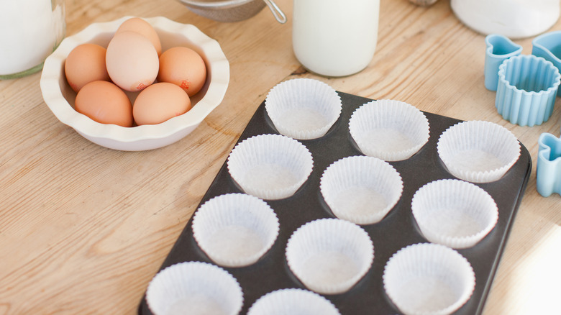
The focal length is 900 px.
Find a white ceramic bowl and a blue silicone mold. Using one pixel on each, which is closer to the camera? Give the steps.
White ceramic bowl: at (138, 133), depth ≈ 75.8 cm
Blue silicone mold: at (526, 90), depth ≈ 83.8 cm
Compare the depths: 75.8 < 83.8
Closer: white ceramic bowl
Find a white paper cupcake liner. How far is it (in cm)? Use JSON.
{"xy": [454, 213], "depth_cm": 74.4}
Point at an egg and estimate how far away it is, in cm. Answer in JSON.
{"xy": [131, 61], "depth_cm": 77.4}
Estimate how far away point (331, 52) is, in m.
0.843
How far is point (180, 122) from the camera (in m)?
0.766
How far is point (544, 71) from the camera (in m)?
0.817
